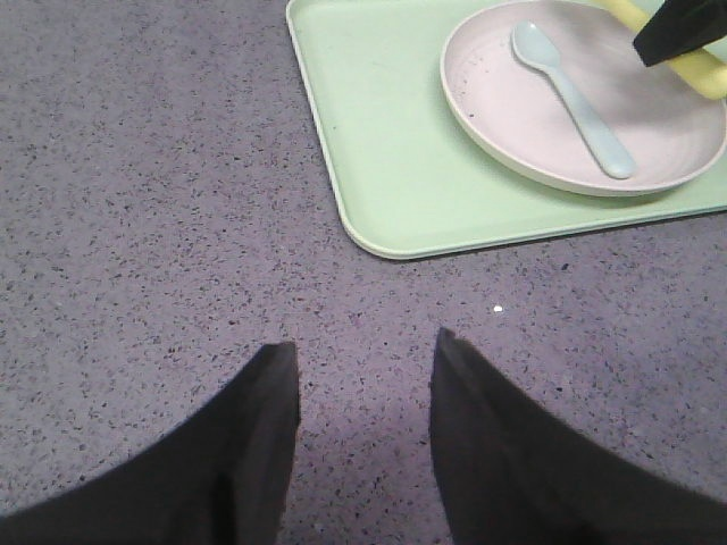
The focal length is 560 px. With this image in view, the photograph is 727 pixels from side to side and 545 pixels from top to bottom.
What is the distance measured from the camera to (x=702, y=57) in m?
0.334

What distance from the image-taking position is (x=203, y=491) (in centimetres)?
6.5

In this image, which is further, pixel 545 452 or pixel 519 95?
pixel 519 95

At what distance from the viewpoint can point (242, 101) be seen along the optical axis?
0.388 metres

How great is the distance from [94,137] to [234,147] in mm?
88

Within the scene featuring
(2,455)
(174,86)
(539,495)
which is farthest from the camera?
(174,86)

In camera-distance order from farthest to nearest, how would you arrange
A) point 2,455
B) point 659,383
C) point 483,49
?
point 483,49 > point 659,383 > point 2,455

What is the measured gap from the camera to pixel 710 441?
275 mm

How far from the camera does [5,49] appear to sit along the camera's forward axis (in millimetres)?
399

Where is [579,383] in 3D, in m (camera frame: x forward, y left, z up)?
(0.287, -0.110, -0.070)

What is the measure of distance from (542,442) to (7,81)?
42.8 centimetres

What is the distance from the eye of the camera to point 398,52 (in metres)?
0.431

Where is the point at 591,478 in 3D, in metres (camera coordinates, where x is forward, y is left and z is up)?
(0.067, -0.027, -0.028)

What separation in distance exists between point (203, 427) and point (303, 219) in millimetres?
257

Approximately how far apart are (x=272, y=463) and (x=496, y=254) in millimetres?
258

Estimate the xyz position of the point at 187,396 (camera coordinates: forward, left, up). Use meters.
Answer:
(0.266, 0.084, -0.071)

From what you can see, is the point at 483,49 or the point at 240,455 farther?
the point at 483,49

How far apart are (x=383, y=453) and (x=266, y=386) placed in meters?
0.182

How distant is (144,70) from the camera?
398 mm

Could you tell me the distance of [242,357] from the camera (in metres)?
0.280

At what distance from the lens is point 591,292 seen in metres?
0.320

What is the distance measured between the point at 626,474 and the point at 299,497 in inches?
8.02

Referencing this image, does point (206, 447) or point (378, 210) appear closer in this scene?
point (206, 447)
